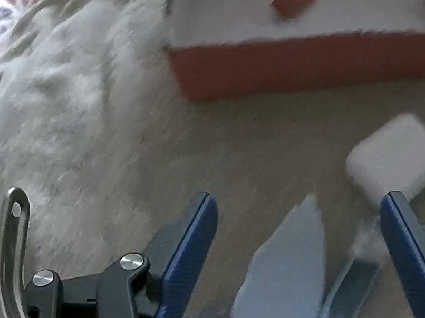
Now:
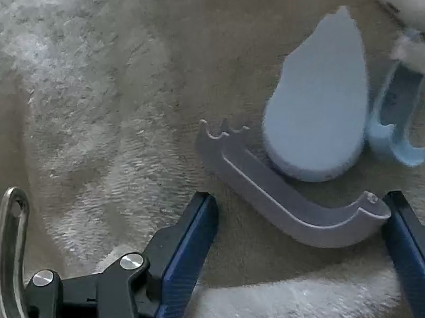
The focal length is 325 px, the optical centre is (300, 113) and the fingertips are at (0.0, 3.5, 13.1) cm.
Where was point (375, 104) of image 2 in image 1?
[327, 301]
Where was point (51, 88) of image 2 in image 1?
[56, 244]
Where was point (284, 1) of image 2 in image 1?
[260, 174]
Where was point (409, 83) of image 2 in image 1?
[365, 271]
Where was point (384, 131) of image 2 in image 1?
out of view
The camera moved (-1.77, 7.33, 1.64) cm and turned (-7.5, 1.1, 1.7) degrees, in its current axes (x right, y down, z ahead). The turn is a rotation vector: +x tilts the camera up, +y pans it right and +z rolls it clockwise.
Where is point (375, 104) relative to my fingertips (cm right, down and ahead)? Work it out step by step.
Same point in image 1: (327, 301)
Lens distortion: too large to triangulate
Depth by eye ~ 13.2 cm
Right of the camera = (x - centre x) * depth / focal length = (375 - 300) * 13.2 / 325 = 3.0 cm
Down from the camera = (y - centre y) * depth / focal length = (104 - 113) * 13.2 / 325 = -0.4 cm
From the fingertips = (right, down, depth) - fingertips = (3.0, -0.4, 13.2) - (0.0, 3.5, 13.1) = (3.0, -3.9, 0.1) cm
Between the fingers? no
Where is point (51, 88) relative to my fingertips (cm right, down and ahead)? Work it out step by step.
Same point in image 1: (56, 244)
Lens distortion: too large to triangulate
Depth by eye ~ 12.6 cm
Right of the camera ~ -12.4 cm
Down from the camera ~ -1.2 cm
From the fingertips = (right, down, depth) - fingertips = (-12.4, -1.2, 12.6) - (0.0, 3.5, 13.1) = (-12.4, -4.7, -0.5) cm
Between the fingers? no
